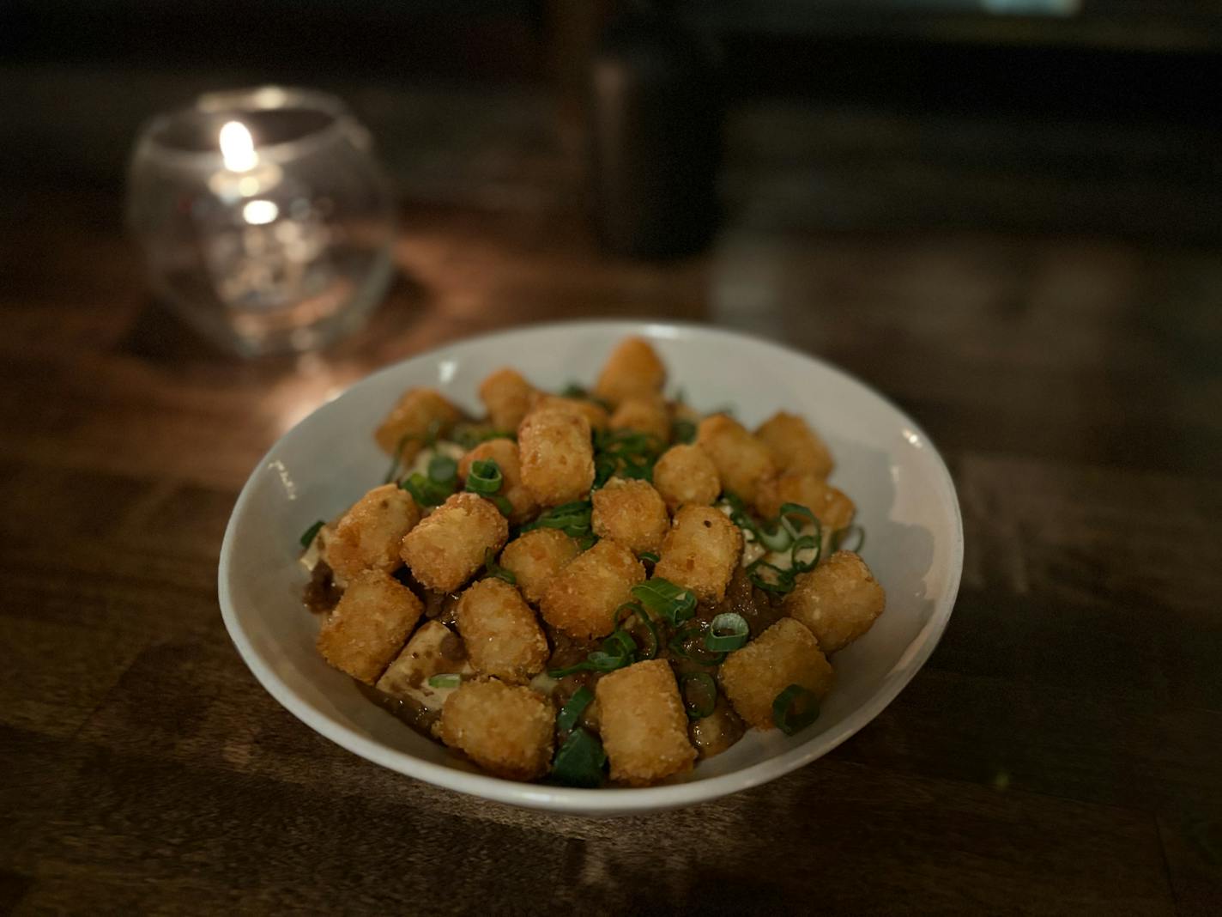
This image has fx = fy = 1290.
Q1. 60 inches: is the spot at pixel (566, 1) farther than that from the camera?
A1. Nope.

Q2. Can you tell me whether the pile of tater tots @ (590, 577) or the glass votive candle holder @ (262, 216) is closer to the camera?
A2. The pile of tater tots, I think.

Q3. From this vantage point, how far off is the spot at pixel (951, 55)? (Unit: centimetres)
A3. Somewhere near 63.6 centimetres.

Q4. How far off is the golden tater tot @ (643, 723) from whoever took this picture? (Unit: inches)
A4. It's roughly 11.8 inches from the lens.

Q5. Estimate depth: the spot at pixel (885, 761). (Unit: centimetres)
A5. Depth: 32.6 centimetres.

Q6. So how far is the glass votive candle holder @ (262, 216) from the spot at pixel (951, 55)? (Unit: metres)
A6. The distance is about 0.341 metres.

